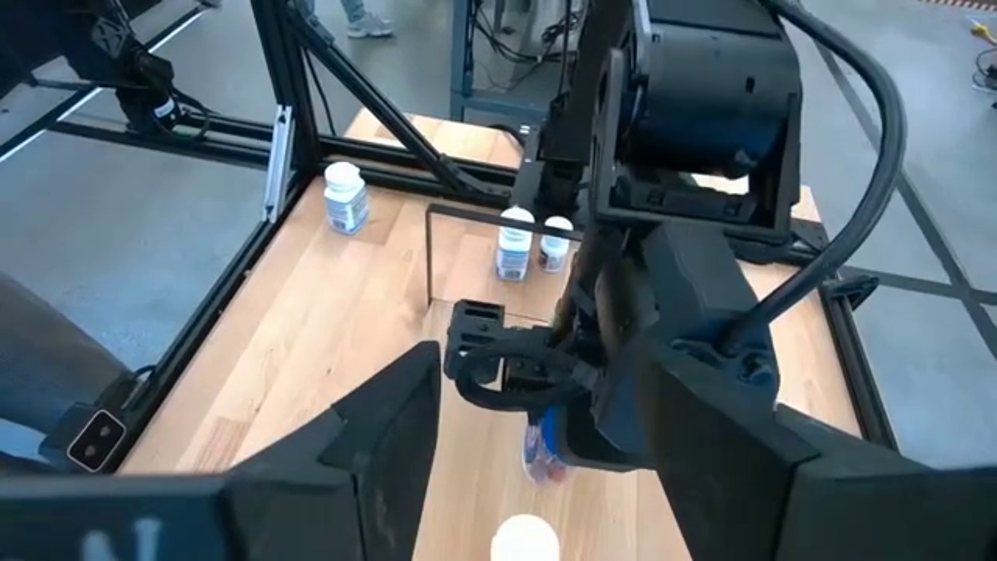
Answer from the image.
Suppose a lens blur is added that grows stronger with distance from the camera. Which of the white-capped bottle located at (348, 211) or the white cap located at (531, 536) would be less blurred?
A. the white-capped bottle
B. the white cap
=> B. the white cap
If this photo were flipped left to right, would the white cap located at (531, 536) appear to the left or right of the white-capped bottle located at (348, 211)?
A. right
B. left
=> B. left
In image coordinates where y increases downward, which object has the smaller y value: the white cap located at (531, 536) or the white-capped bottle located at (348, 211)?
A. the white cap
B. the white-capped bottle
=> B. the white-capped bottle
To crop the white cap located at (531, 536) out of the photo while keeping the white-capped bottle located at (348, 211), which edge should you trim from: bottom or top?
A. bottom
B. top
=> A. bottom
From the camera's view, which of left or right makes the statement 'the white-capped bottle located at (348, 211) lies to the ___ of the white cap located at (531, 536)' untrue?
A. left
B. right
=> B. right
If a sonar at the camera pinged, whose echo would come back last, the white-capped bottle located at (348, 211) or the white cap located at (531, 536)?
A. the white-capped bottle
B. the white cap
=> A. the white-capped bottle
